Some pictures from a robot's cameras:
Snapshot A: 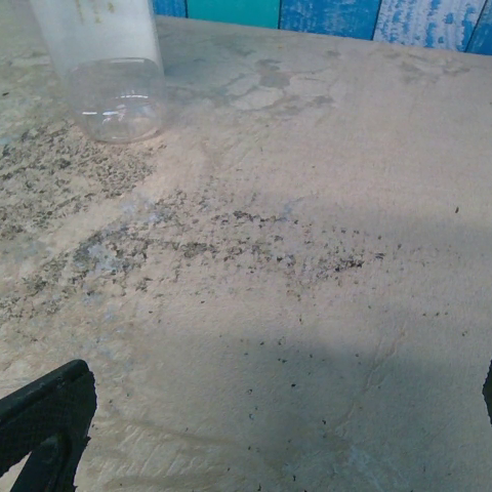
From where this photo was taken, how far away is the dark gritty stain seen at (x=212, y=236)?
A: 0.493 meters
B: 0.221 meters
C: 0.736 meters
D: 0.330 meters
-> B
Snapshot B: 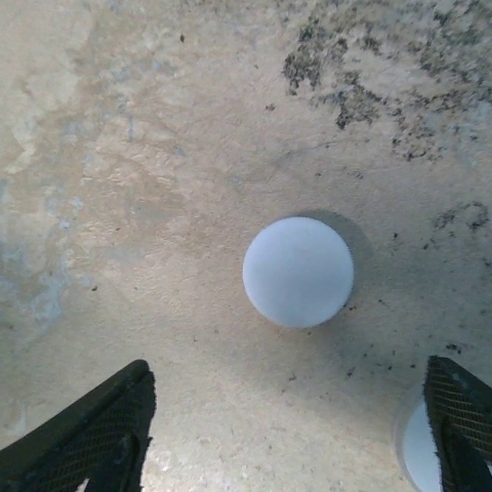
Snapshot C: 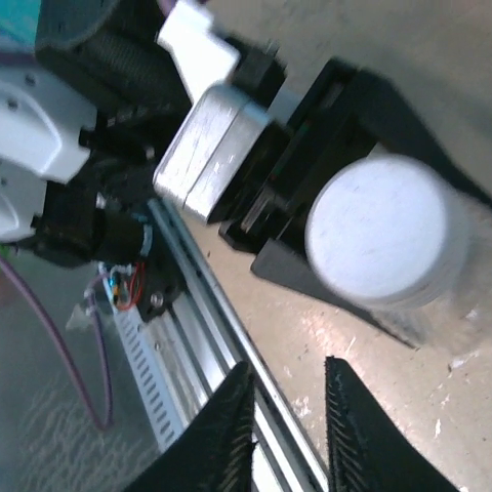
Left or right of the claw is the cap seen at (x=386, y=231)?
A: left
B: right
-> B
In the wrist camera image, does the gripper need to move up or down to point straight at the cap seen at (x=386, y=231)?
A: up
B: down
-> A
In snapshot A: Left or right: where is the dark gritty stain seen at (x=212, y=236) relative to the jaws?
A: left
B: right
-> A
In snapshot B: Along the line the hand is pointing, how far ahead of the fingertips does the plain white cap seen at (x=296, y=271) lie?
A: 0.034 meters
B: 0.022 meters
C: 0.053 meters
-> C
